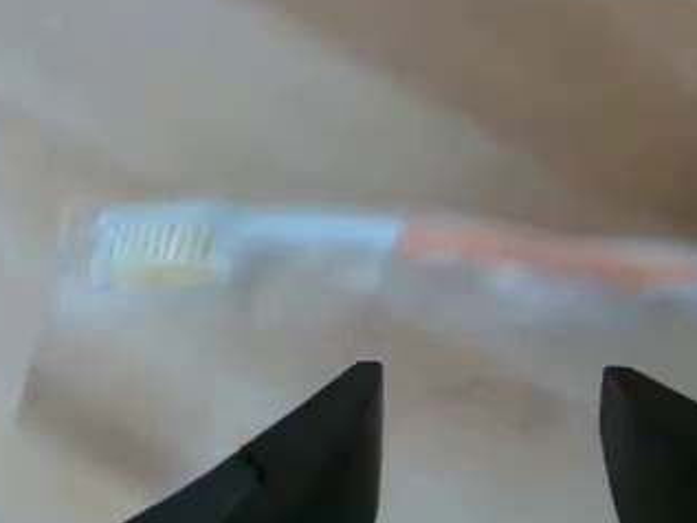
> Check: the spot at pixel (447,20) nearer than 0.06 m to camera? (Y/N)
N.
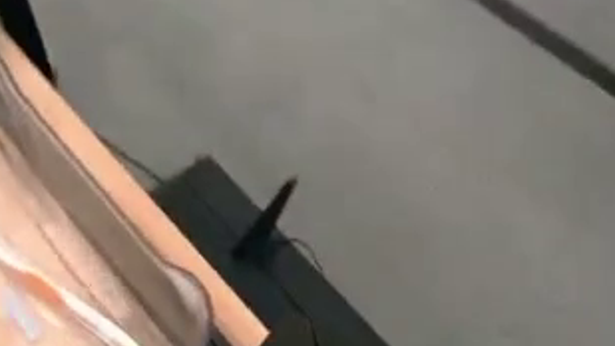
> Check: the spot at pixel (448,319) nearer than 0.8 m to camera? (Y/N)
N.
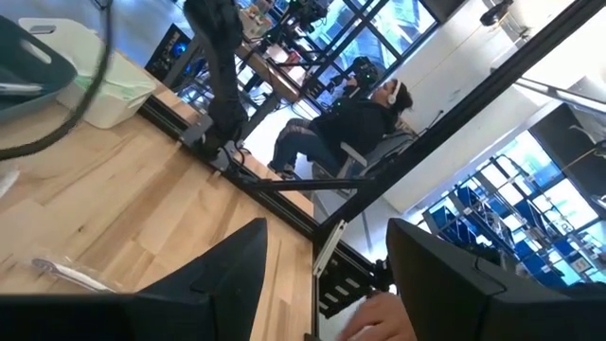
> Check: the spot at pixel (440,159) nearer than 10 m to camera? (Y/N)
Y.
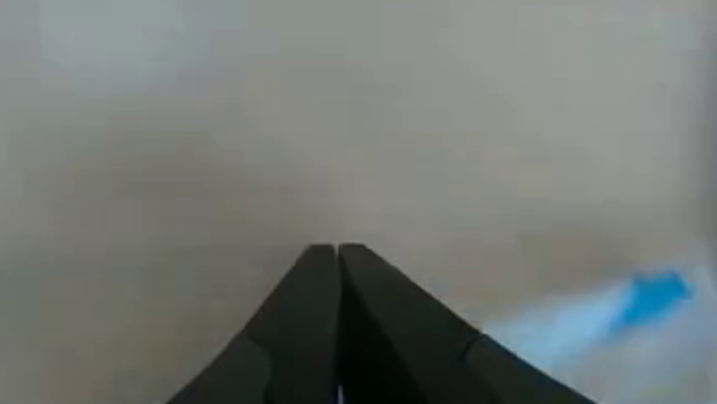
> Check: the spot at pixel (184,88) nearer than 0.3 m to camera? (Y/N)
Y.
